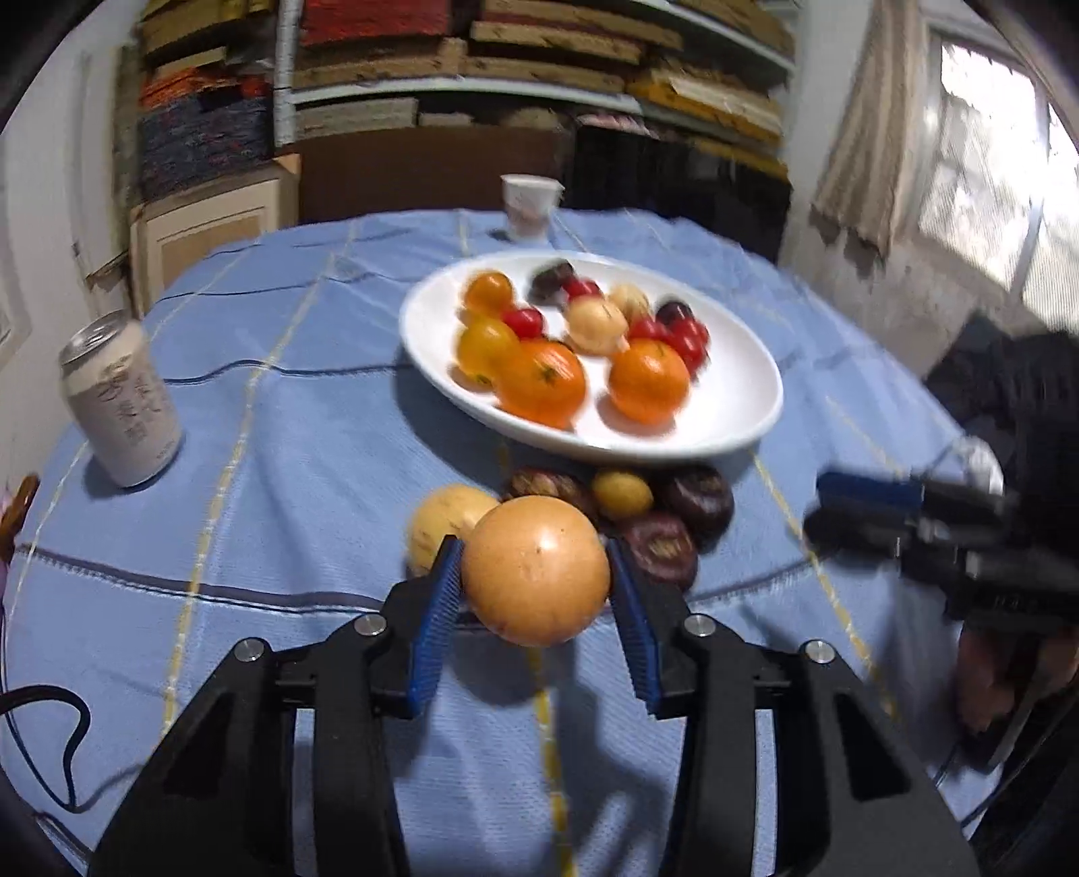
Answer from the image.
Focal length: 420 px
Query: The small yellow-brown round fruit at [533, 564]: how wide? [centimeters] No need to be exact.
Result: 4
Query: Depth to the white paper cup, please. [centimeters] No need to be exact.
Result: 44
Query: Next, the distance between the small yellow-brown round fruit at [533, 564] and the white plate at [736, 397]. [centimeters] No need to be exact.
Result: 22
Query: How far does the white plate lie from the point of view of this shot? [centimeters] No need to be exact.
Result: 26
